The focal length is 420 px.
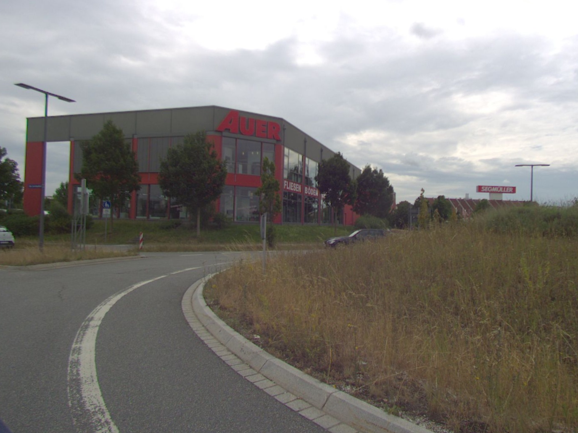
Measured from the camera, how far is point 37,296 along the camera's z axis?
8.90 m

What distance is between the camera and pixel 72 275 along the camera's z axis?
41.6 feet

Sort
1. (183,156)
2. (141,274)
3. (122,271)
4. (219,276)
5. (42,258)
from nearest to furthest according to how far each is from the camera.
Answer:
(219,276)
(141,274)
(122,271)
(42,258)
(183,156)

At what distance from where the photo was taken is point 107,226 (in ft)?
126

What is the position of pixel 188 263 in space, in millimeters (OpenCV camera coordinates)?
(-3868, 1795, 16653)

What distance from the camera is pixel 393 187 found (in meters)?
58.9

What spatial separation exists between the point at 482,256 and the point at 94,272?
11.3 meters

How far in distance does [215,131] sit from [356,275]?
1339 inches

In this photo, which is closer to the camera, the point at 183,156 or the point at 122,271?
the point at 122,271

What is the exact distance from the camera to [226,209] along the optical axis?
141 ft

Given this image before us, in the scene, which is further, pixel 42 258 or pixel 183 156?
pixel 183 156

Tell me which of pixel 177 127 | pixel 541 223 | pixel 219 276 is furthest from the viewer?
pixel 177 127

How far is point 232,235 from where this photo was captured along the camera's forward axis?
115 ft

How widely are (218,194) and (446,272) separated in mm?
26676

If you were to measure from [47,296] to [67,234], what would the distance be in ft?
102

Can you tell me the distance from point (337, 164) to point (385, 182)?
20.5m

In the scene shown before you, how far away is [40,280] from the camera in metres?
11.6

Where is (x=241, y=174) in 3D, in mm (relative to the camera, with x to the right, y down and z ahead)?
(-4523, -3976, 41005)

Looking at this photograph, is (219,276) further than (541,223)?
Yes

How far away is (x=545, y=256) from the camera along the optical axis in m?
6.86

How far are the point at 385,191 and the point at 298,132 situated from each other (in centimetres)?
1688

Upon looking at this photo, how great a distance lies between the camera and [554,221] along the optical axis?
350 inches

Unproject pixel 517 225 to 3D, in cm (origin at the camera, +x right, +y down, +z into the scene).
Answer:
(546, 22, 968)
